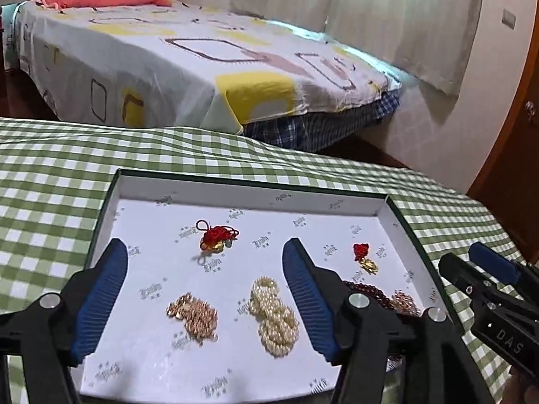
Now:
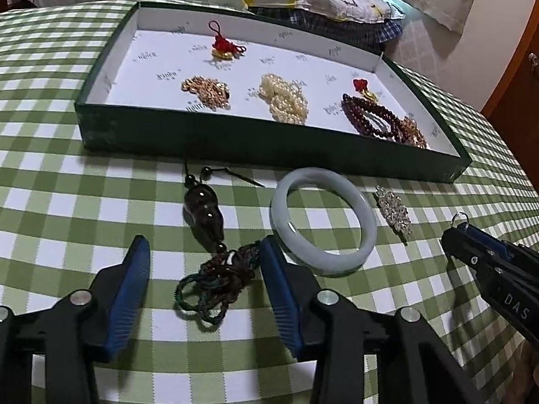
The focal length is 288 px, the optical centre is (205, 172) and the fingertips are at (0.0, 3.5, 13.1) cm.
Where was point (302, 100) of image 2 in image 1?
[292, 328]
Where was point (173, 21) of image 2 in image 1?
[159, 191]
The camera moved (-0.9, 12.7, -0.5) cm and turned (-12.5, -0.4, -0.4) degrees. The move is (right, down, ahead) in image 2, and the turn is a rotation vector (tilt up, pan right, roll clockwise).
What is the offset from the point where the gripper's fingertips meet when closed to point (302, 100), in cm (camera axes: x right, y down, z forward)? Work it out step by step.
Same point in image 1: (292, 328)
Lens distortion: too large to triangulate
Estimated depth ≈ 21.3 cm
Right of the camera ≈ 7.6 cm
Down from the camera ≈ -5.7 cm
Offset = (right, down, depth) - fingertips = (7.6, -5.7, 21.3) - (0.0, 3.5, 13.1) = (7.6, -9.2, 8.2) cm
If I closed now, would that point be between the fingertips? no
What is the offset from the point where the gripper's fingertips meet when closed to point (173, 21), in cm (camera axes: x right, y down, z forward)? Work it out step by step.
Same point in image 1: (159, 191)
Lens distortion: too large to triangulate
Estimated depth ≈ 29.4 cm
Right of the camera ≈ -3.7 cm
Down from the camera ≈ -17.1 cm
Offset = (right, down, depth) - fingertips = (-3.7, -17.1, 29.4) - (0.0, 3.5, 13.1) = (-3.7, -20.6, 16.3) cm
If I closed now, would that point be between the fingertips? no
